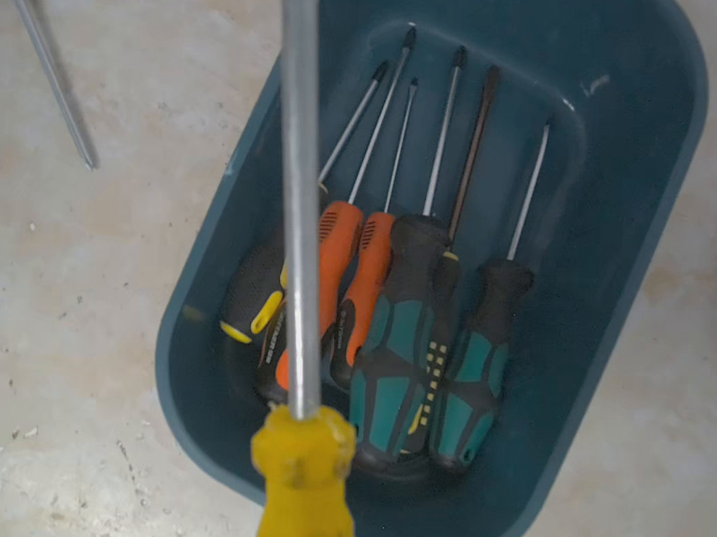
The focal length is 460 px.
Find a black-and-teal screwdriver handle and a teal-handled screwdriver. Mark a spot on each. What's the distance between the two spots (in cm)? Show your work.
Black-and-teal screwdriver handle: pixel (391, 383), depth ≈ 19.0 cm
Teal-handled screwdriver: pixel (473, 387), depth ≈ 21.6 cm
Gap in the image plane ≈ 4.4 cm
Depth gap = 21.6 − 19.0 = 2.6 cm
Total distance = √(gap in the image plane² + depth gap²) = √(4.4² + 2.6²) = 5.1 cm
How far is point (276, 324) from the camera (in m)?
0.221
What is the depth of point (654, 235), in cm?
18.1
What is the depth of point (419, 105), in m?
0.248
